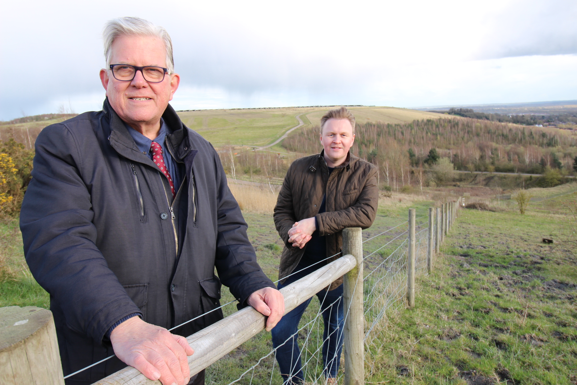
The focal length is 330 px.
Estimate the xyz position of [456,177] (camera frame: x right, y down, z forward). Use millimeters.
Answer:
(26218, -2366, 50906)

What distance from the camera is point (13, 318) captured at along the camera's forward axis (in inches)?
27.1

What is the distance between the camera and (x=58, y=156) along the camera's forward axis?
4.00 feet

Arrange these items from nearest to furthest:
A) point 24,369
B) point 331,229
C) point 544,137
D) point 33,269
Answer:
point 24,369 < point 33,269 < point 331,229 < point 544,137

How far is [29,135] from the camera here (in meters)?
24.0

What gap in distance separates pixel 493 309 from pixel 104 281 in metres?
5.16

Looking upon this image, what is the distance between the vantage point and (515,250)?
8.57 m

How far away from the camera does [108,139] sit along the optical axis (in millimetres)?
1331

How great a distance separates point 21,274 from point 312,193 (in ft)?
14.0

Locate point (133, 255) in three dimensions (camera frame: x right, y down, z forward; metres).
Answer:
(-0.62, 0.25, 1.30)

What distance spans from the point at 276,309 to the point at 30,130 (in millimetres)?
39794

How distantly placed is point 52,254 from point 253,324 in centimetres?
78

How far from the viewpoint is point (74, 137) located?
1.27 m

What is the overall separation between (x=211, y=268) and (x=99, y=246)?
20.5 inches

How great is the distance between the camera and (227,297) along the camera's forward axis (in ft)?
15.9

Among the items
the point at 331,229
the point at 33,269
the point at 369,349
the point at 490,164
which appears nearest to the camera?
the point at 33,269

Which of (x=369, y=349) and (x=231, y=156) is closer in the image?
(x=369, y=349)

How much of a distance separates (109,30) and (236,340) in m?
1.39

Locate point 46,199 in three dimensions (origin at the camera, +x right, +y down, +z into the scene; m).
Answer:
(-0.84, 0.02, 1.13)

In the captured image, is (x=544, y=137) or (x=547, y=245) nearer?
(x=547, y=245)

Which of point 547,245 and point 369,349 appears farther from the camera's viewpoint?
point 547,245

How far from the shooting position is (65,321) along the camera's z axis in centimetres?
126

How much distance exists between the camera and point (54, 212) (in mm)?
1106
